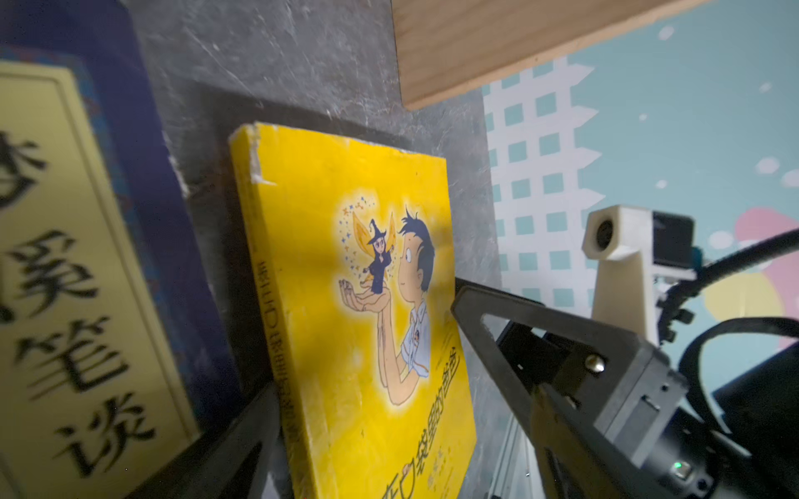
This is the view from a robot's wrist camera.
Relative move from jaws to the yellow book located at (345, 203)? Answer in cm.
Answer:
Left: 2.3 centimetres; up: 5.0 centimetres; forward: 4.7 centimetres.
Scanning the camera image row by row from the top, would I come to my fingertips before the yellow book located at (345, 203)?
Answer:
No.
